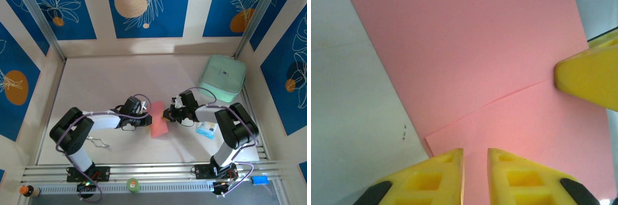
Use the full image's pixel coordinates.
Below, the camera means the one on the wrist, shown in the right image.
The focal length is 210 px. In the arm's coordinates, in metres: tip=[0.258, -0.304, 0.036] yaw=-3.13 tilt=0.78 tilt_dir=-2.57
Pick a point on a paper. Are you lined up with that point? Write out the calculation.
Paper: pixel (472, 45)
Going straight down, the gripper lands at: (451, 146)
Error right in the image ≈ 0.013 m
Error up in the image ≈ 0.053 m
Image right, in the arm's axes = (cos(yaw), sin(yaw)) = (cos(-3.13), sin(-3.13)) = (-1.000, -0.012)
Image up, in the arm's axes = (-sin(yaw), cos(yaw)) = (0.012, -1.000)
Move = error right × image right + error up × image up = 0.013 × (-1.000, -0.012) + 0.053 × (0.012, -1.000) = (-0.012, -0.053) m
New position = tip + move = (0.258, -0.304) + (-0.012, -0.053) = (0.246, -0.357) m
Distance to move = √((-0.012)² + (-0.053)²) = 0.054 m
Lined up (within 0.02 m)? 0.054 ≥ 0.02, so no
